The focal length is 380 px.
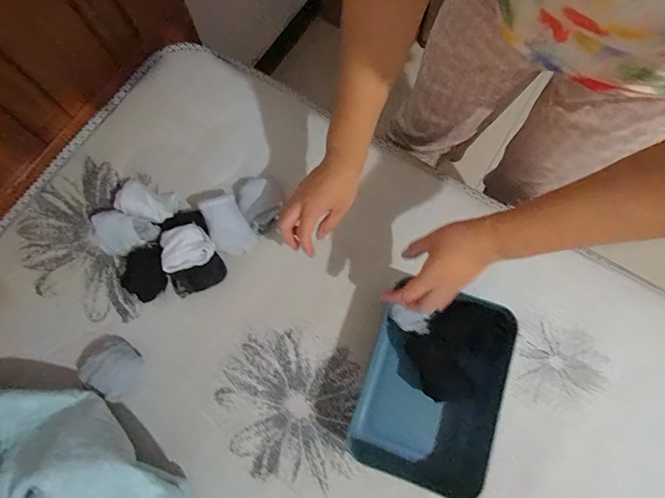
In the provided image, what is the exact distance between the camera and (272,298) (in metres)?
0.606

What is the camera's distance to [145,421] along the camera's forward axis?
0.538 m

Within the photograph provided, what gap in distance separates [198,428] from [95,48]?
0.626 meters

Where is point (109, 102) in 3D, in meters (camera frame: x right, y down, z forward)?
(-0.410, -0.269, 0.693)

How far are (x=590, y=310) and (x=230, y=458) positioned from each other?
0.575 metres

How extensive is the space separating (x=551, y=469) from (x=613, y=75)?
0.514 meters

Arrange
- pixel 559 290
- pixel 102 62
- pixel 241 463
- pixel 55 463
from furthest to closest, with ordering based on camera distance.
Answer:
1. pixel 102 62
2. pixel 559 290
3. pixel 241 463
4. pixel 55 463

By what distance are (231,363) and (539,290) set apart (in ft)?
1.588

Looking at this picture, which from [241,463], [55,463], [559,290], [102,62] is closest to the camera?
[55,463]

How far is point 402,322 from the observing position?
55.1cm

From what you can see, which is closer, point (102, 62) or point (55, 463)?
point (55, 463)

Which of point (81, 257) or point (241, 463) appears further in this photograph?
point (81, 257)

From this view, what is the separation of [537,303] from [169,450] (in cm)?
58.2

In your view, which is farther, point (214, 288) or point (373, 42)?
point (214, 288)

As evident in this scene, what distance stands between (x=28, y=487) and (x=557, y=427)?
2.203ft

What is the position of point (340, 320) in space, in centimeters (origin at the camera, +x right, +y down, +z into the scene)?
(1.1, 11.1, 59.4)

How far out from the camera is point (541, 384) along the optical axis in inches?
22.06

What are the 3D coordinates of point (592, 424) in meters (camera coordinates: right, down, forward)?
(0.379, 0.257, 0.561)

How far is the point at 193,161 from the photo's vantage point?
701 mm

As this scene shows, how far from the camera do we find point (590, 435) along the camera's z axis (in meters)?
0.558

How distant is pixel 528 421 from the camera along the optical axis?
0.552 metres

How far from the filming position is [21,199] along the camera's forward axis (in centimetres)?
64.5

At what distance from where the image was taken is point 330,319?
59.5 cm
